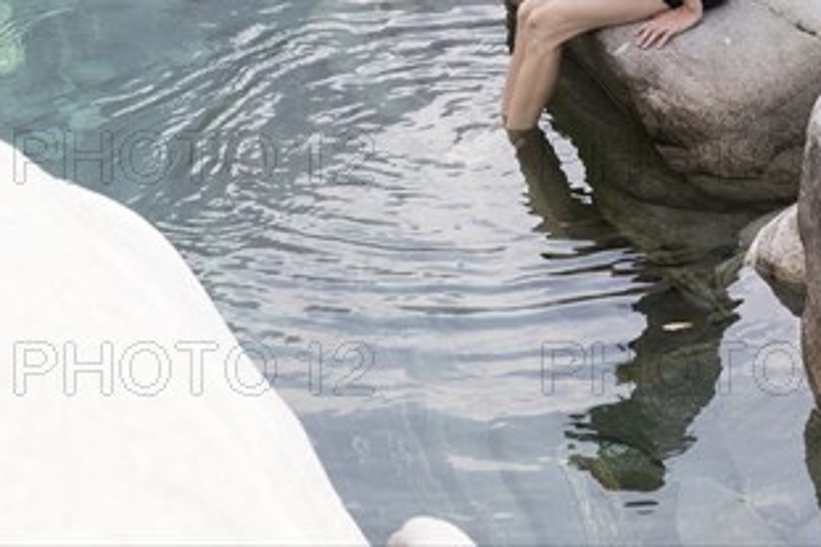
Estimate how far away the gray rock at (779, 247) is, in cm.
541.0
